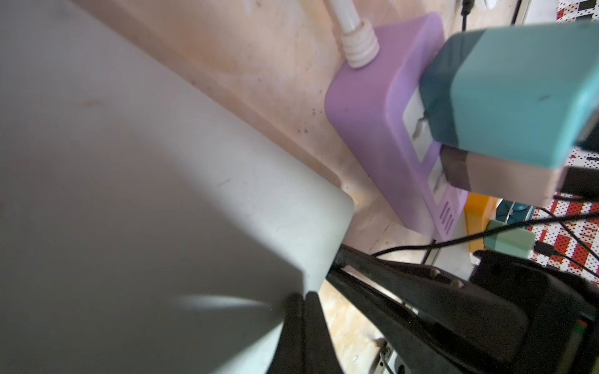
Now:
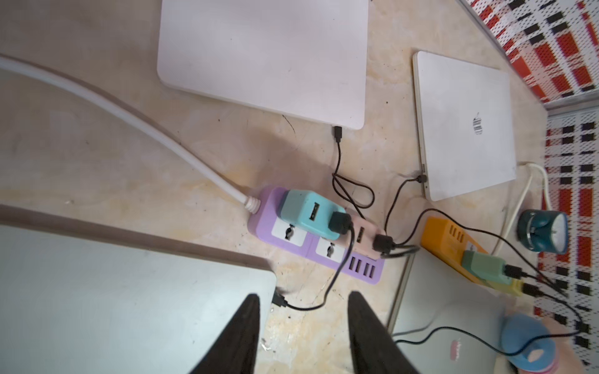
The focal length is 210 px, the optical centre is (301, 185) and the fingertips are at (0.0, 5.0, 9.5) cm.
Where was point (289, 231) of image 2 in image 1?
[418, 125]
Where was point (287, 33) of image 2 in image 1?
out of view
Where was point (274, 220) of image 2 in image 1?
[408, 98]
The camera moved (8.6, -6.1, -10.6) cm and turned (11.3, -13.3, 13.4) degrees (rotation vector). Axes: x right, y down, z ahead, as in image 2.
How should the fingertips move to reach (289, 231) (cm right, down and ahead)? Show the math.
Match in image 1: (418, 125)
Lens distortion: small
Corrected for the turn = (418, 125) rotated by (-11.3, 13.3, -13.4) degrees = (468, 128)
Parallax in x = 468 − 289 = 179 px
Pixels from centre = 468 − 301 = 167 px
Depth = (focal length × move right − pixels from centre × move ahead) / parallax = (210 × 8.6 − 167 × (-10.6)) / 179 = (1806 − (-1770.2)) / 179 = 3576.2 / 179 = 20.0 cm
Right of the camera ≈ -1.2 cm
Down from the camera ≈ 4.1 cm
Offset = (right, down, depth) − fingertips = (-1.2, 4.1, 20.0) − (0.0, 5.0, 9.5) = (-1.2, -0.9, 10.5) cm
Would closing now pinch that exact spot? no
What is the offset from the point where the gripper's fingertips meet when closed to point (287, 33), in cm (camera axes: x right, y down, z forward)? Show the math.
Match in image 1: out of view, so can't triangulate
Depth by eye ≈ 21.0 cm
Right of the camera ≈ -1.4 cm
Down from the camera ≈ -14.2 cm
Offset = (right, down, depth) − fingertips = (-1.4, -14.2, 21.0) − (0.0, 5.0, 9.5) = (-1.4, -19.2, 11.5) cm
Would closing now pinch that exact spot? no
